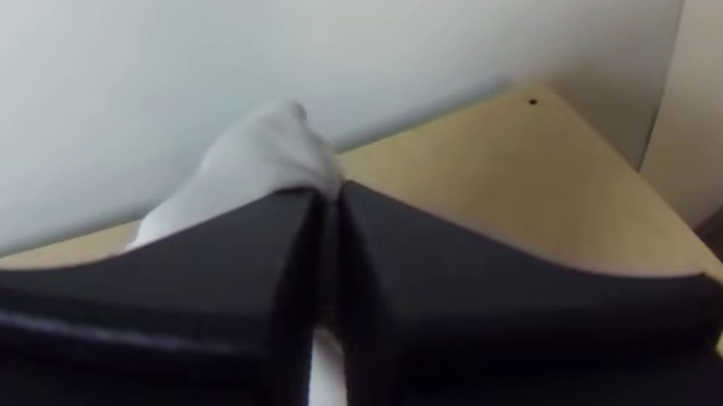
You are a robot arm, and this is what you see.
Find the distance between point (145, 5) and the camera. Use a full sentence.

Point (145, 5) is at a depth of 30.8 cm.

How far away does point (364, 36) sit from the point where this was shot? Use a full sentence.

The camera is separated from point (364, 36) by 38.8 cm.

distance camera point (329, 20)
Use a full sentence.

By my estimate, point (329, 20) is 36.7 cm from the camera.

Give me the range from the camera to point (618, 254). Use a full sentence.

Point (618, 254) has a depth from the camera of 31.4 cm.

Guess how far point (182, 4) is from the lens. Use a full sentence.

The camera sees point (182, 4) at a depth of 31.7 cm.

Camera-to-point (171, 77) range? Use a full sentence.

The image puts point (171, 77) at a depth of 35.1 cm.

